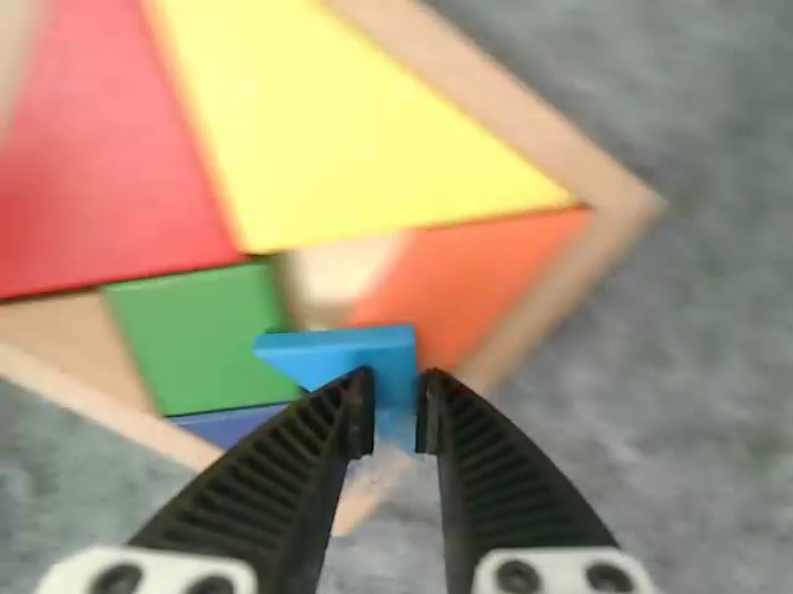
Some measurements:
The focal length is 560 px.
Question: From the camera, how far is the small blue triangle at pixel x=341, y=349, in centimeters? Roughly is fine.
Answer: 13 cm

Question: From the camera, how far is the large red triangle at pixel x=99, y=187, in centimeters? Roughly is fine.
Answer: 11 cm

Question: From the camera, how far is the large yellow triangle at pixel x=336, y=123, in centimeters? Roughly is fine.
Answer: 11 cm

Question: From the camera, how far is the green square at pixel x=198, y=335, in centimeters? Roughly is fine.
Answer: 13 cm

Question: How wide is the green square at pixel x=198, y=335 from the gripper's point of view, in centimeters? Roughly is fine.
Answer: 4 cm

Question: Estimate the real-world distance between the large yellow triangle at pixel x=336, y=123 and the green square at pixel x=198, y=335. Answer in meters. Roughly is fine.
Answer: 0.06 m

